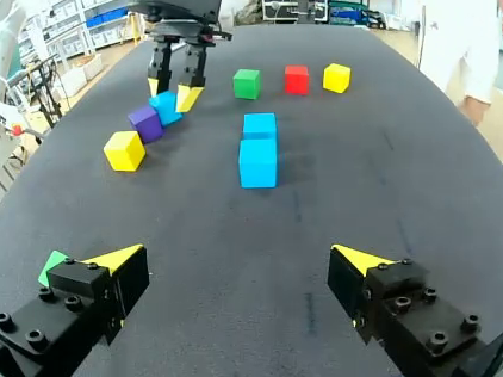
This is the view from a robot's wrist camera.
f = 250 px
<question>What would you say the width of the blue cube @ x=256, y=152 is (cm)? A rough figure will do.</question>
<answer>3 centimetres</answer>
